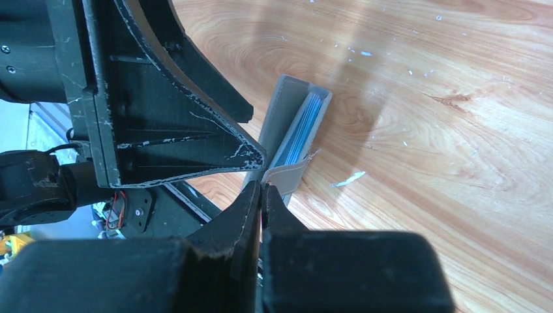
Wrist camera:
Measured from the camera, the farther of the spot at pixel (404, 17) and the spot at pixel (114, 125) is the spot at pixel (404, 17).
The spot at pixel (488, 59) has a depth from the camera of seven inches.
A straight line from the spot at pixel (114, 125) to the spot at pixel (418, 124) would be eight inches long.
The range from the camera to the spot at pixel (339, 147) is ten inches.
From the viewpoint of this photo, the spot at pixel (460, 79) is eight inches away.
